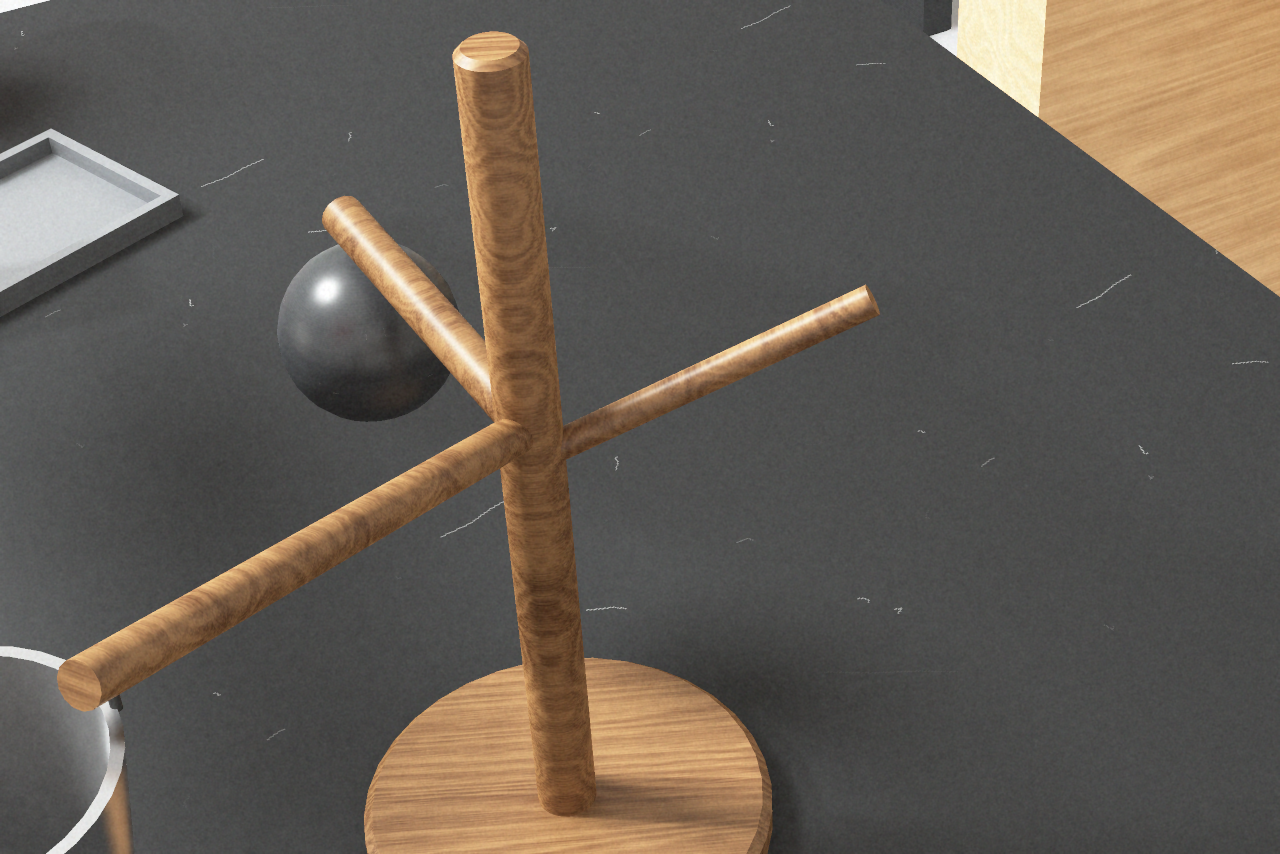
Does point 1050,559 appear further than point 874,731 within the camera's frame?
Yes

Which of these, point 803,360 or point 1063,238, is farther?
point 1063,238

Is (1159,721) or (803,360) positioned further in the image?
(803,360)

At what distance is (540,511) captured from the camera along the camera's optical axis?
2.016 feet

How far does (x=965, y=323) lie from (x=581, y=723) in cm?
31.3

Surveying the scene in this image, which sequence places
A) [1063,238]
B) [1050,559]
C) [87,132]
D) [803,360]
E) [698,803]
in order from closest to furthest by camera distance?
[698,803], [1050,559], [803,360], [1063,238], [87,132]

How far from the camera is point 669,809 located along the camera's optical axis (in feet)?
2.269

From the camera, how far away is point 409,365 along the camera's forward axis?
66.8 centimetres

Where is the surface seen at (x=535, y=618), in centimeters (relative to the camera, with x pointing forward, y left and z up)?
(64.0, 3.0, -5.5)

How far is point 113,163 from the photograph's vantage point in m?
1.024

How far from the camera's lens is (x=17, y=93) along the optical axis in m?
1.105

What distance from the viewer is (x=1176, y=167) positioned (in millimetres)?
2088

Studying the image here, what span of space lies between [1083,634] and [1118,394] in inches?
5.46

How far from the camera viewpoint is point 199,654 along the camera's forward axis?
0.778m

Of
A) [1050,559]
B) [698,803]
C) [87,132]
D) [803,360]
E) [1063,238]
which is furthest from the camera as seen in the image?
[87,132]

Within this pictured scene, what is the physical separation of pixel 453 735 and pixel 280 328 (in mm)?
147

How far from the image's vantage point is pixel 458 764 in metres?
0.711

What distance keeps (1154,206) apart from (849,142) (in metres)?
0.145

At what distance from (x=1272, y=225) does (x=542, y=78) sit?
1.300m

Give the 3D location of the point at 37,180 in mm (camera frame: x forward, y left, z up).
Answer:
(1032, 281, 115)

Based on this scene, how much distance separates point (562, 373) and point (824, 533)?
0.144 meters

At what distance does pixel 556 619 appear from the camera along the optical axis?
2.101ft

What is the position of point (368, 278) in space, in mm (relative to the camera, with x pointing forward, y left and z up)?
(655, 80, 44)
